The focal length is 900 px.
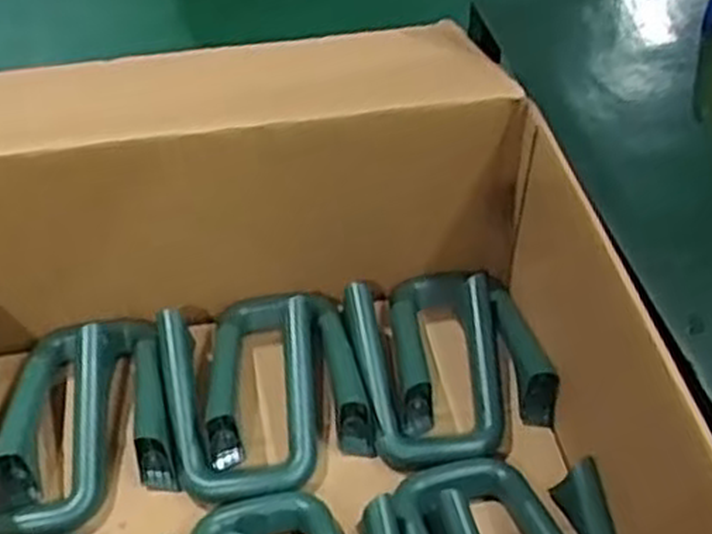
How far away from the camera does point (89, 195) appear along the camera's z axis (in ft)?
2.259

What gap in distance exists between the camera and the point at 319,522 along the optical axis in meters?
0.637

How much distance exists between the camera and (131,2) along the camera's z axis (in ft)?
6.524

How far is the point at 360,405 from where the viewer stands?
0.673 m

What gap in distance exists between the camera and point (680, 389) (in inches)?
20.03

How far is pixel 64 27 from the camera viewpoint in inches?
77.40

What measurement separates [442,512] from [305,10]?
1419mm

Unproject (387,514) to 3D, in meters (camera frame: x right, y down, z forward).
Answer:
(0.022, 0.172, 0.608)

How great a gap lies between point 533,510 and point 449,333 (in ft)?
0.603

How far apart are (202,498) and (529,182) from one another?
1.138 ft

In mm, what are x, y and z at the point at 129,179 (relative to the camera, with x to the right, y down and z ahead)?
(-169, -64, 688)

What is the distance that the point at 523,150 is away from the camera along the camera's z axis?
69.8 cm

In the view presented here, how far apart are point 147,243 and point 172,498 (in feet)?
0.674

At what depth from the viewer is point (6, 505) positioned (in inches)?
26.23

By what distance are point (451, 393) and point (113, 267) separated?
0.973 feet

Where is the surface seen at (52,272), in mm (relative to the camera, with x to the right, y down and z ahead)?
(-242, 6, 732)

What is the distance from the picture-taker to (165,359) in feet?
2.340

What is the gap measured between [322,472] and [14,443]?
0.226m
